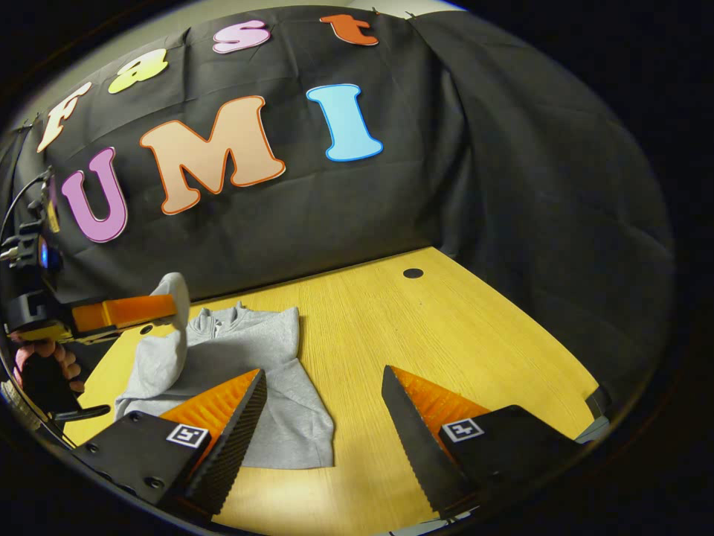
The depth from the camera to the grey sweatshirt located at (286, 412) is 27.0 cm.
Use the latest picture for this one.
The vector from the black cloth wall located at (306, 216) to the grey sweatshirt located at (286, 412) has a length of 53.9 cm.
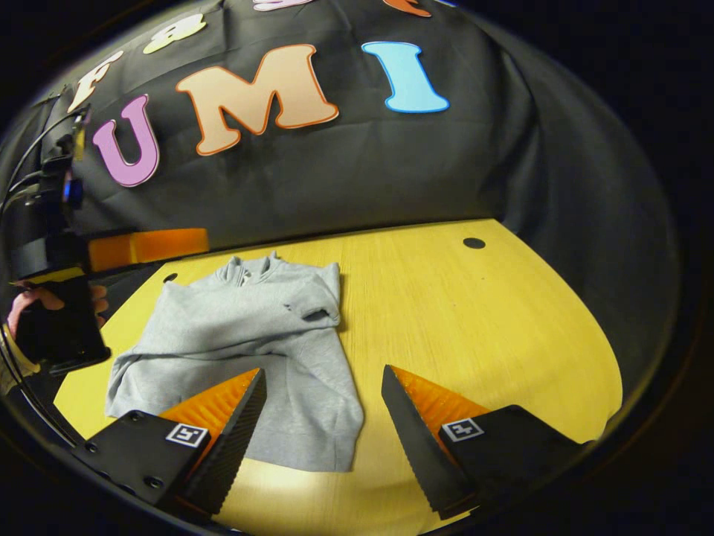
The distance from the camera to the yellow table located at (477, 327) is 30.5 cm.
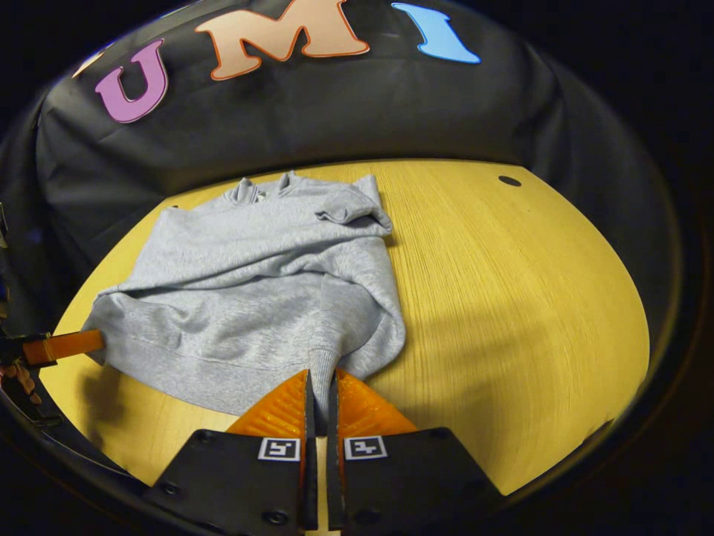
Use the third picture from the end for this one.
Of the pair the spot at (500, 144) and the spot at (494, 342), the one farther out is the spot at (500, 144).
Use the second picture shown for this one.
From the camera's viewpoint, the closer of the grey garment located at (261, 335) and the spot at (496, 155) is the grey garment located at (261, 335).
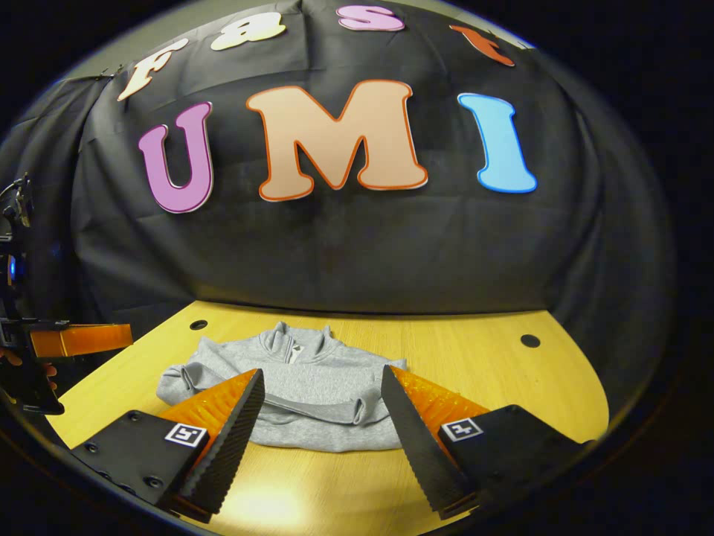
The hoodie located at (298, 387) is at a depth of 31.7 cm.
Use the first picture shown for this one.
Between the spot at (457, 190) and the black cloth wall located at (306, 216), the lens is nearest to the black cloth wall located at (306, 216).
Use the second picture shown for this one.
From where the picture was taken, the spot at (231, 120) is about 41.9 cm away.
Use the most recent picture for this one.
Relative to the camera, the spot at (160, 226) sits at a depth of 47.3 cm.
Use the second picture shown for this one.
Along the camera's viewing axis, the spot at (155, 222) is 52.9 cm out.
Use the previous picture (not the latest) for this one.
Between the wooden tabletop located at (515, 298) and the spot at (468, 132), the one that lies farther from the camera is the spot at (468, 132).
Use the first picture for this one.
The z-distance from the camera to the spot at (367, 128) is 60.4 cm.
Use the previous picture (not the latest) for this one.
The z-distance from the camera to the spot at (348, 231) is 24.9 cm.
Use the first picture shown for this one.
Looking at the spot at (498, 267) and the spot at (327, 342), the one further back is the spot at (498, 267).
